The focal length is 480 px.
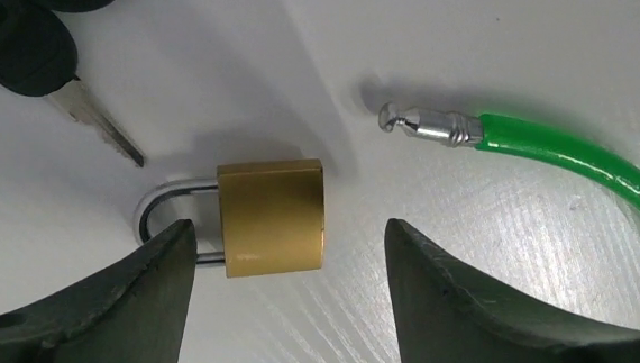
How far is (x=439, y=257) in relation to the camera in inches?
4.35

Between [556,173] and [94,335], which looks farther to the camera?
[556,173]

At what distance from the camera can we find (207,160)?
144mm

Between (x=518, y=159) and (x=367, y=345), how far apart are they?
92 mm

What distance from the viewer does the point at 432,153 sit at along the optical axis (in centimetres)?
16.1

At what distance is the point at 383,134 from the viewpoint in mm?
154

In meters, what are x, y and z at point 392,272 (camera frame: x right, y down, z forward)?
(0.020, 0.026, 0.139)

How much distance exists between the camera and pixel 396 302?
5.24 inches

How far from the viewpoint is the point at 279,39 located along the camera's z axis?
0.435 feet

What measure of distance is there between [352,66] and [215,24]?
4.1 centimetres

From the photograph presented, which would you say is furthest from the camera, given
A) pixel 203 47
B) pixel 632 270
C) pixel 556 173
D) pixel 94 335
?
pixel 632 270

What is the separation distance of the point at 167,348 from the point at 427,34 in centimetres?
11.1

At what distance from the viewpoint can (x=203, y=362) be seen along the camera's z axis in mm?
180

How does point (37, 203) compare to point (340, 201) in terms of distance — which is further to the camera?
point (340, 201)

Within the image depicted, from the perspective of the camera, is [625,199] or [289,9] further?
[625,199]

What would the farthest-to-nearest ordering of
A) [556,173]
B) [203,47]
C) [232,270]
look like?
1. [556,173]
2. [232,270]
3. [203,47]

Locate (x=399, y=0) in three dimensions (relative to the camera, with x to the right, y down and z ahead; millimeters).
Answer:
(22, -51, 136)

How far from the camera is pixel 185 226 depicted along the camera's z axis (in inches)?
5.28

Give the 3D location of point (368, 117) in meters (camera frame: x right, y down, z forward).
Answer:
(0.015, -0.020, 0.150)

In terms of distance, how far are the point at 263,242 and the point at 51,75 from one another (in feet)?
0.243

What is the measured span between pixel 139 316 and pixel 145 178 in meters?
0.058

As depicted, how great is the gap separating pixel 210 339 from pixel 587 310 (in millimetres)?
162

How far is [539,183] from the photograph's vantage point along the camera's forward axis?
0.178m
